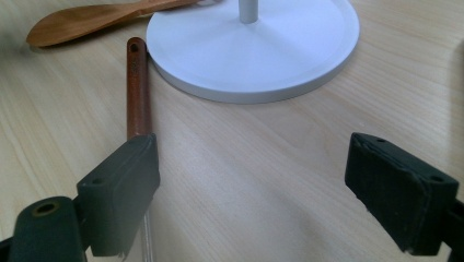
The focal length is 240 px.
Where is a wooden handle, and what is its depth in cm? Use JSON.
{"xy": [139, 112], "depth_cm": 17.5}
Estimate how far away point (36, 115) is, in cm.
20.1
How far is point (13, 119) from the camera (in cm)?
20.1
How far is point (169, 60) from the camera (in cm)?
21.0
